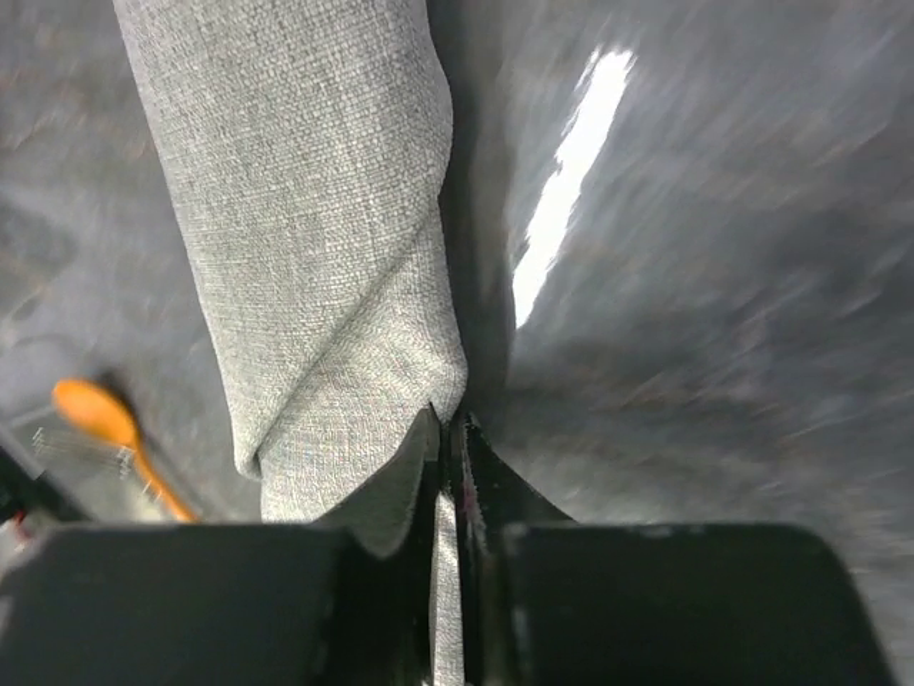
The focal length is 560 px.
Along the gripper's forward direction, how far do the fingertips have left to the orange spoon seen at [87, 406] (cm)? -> 7.4 centimetres
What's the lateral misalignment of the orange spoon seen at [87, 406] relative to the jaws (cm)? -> left 17.8 centimetres
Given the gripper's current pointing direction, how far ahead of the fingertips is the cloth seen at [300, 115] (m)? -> 0.041 metres
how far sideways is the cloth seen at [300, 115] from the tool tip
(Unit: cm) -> left 3.3 centimetres
